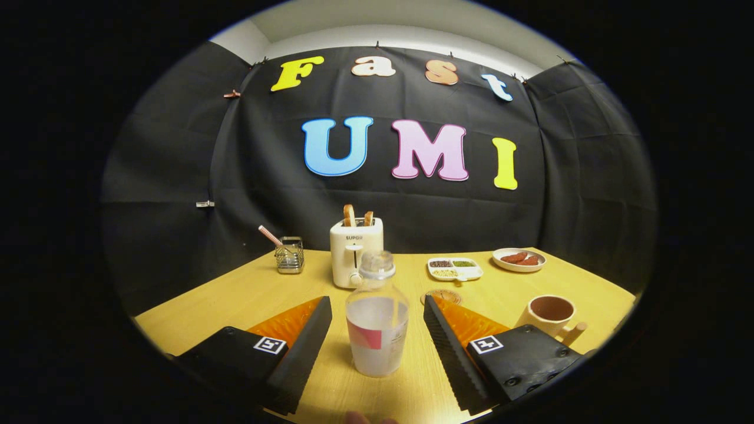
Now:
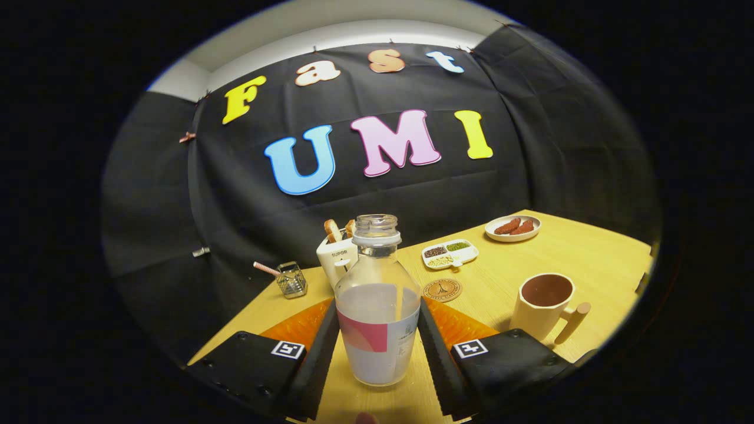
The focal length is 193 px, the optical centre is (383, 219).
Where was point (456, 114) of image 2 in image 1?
[493, 140]
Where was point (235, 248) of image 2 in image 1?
[240, 210]
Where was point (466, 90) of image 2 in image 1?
[509, 119]
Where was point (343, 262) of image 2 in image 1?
[355, 247]
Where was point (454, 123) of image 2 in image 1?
[489, 148]
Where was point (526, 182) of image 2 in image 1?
[539, 222]
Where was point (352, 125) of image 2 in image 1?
[393, 124]
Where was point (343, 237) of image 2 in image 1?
[358, 224]
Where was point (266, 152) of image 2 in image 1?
[303, 127]
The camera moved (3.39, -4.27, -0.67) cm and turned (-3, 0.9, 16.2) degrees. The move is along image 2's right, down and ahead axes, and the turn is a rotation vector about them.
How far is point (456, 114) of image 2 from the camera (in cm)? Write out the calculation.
Match in image 1: (493, 140)
Lens distortion: too large to triangulate
Depth ≈ 76.5 cm
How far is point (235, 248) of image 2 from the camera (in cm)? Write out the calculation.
Match in image 1: (240, 210)
Lens distortion: too large to triangulate
Depth ≈ 69.7 cm
